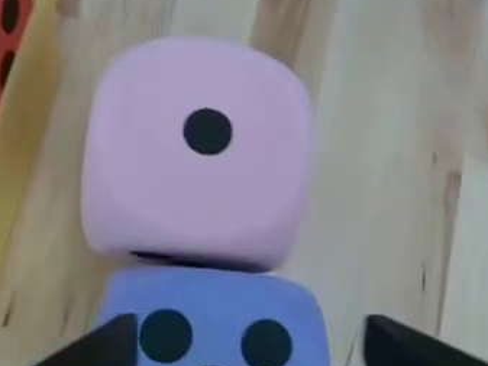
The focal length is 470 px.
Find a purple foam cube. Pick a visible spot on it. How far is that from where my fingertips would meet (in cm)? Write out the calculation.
Where the fingertips would meet: at (255, 331), depth ≈ 10.9 cm
Purple foam cube: at (200, 193), depth ≈ 15.8 cm
Ahead = object depth - fingertip depth = 15.8 - 10.9 = 4.9 cm
Right of the fingertips ≈ -1.3 cm
Down from the fingertips ≈ -3.8 cm
Distance = sqrt(ahead^2 + right^2 + down^2) = sqrt(4.9^2 + (-1.3)^2 + (-3.8)^2) = 6.3 cm
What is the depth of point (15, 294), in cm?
22.4
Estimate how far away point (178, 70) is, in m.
0.164
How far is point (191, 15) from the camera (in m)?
0.253
